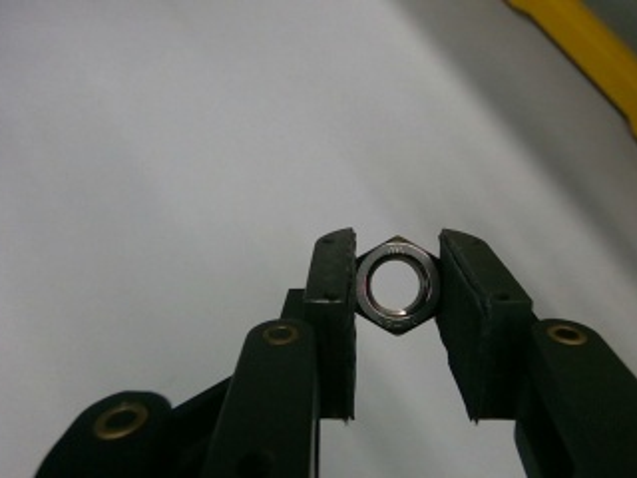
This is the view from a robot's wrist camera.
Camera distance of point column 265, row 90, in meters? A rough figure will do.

0.22 meters

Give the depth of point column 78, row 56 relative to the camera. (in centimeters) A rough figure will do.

23 centimeters

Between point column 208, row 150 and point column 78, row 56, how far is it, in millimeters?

88 millimeters

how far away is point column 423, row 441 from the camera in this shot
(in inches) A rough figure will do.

7 inches

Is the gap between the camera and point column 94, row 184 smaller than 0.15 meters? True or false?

false

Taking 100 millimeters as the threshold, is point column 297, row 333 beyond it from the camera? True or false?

false

